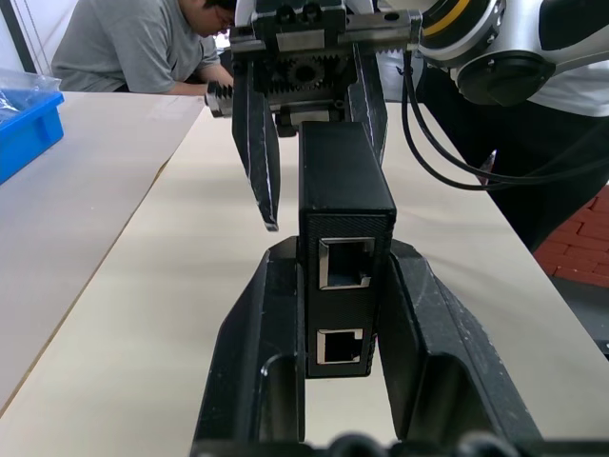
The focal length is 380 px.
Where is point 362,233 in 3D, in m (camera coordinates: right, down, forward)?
(0.011, 0.001, 0.075)

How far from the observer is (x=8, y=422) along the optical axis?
0.219 metres

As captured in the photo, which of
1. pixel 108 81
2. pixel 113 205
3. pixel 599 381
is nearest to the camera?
pixel 599 381

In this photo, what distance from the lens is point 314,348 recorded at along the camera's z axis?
9.0 centimetres

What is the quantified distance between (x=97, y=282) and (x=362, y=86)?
0.276 meters

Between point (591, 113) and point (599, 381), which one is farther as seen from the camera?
point (591, 113)

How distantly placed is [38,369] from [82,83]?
102.6 centimetres

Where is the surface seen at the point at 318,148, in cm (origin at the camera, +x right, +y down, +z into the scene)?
(0.3, -2.0, 9.2)

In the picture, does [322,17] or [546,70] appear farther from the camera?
[546,70]

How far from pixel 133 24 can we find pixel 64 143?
0.564 m

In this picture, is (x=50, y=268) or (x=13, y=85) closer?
(x=50, y=268)

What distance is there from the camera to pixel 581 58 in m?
0.255

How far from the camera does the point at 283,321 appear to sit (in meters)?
0.064

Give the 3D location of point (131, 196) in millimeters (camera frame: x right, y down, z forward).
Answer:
(-193, -37, 417)

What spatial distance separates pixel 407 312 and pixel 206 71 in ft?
4.169

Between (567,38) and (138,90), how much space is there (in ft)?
3.328

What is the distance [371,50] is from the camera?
14.4cm

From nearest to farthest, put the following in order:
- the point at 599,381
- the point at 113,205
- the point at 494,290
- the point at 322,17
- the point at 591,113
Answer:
the point at 322,17 < the point at 599,381 < the point at 494,290 < the point at 113,205 < the point at 591,113

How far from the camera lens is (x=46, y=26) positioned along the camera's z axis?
1004 millimetres

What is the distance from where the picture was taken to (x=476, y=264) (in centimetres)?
33.9

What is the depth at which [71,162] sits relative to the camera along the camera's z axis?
47.9cm

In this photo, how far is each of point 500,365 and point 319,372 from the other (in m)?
0.047

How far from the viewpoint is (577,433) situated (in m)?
0.217
